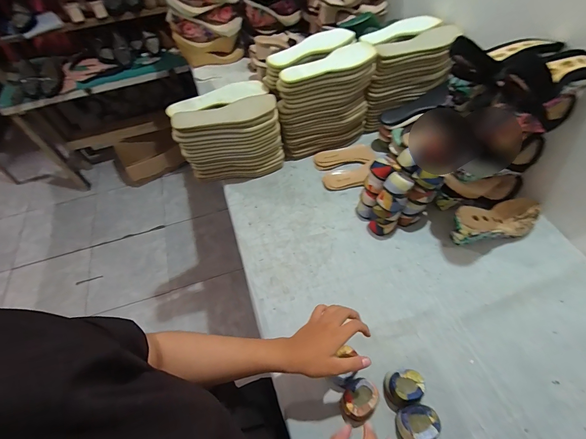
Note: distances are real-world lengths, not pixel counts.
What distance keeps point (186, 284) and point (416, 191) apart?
1193 millimetres

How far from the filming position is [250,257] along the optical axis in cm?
66.6

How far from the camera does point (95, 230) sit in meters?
1.622

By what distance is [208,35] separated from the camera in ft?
3.523

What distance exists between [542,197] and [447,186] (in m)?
0.248

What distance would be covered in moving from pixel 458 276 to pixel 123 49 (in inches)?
68.50

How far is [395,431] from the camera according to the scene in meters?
0.471

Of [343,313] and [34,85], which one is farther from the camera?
[34,85]

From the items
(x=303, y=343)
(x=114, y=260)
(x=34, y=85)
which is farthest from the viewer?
(x=114, y=260)

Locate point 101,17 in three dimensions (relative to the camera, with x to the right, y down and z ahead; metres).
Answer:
(-0.816, -0.863, 1.269)

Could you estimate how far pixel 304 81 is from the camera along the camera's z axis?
0.694 metres

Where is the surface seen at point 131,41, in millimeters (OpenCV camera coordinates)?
(-785, -863, 1442)

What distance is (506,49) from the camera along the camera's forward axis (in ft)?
1.810

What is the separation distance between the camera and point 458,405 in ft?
1.599

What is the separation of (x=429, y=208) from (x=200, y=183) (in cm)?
141.2

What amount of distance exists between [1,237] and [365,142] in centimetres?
184.2

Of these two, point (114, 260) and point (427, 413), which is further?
point (114, 260)

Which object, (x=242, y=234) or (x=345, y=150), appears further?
(x=345, y=150)

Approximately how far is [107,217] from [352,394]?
168.6cm

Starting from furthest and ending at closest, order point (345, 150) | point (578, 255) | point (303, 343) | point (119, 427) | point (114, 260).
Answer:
point (114, 260), point (345, 150), point (578, 255), point (303, 343), point (119, 427)

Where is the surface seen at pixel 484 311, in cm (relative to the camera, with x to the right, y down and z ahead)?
(36.8, 17.6, 57.3)

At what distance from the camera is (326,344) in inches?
17.24

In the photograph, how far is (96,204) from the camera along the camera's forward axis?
5.705ft
